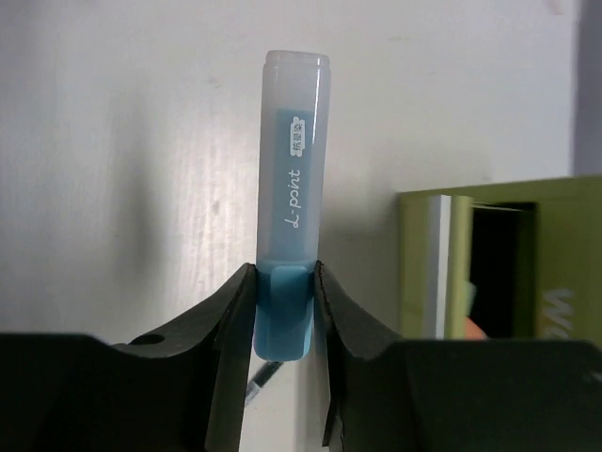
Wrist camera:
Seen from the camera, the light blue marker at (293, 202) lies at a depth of 135 mm.
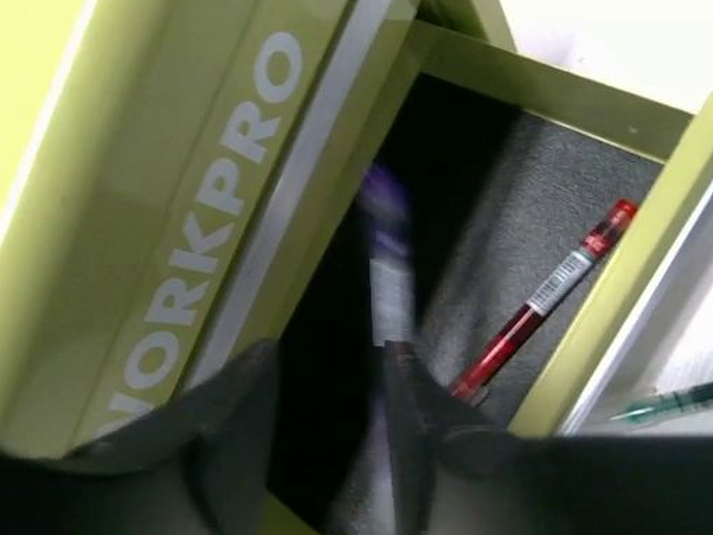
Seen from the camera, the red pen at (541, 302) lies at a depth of 234 mm.
